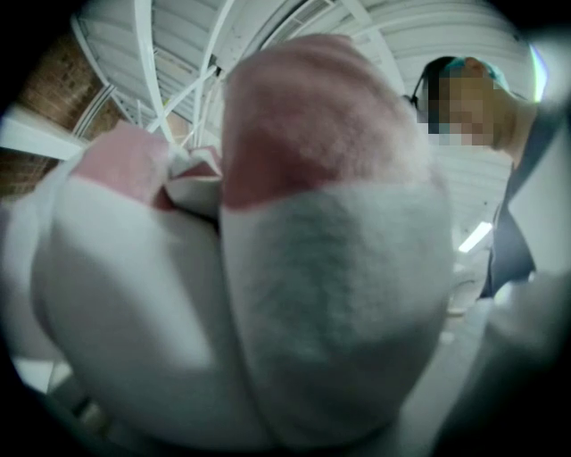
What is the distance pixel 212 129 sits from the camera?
2.772 m
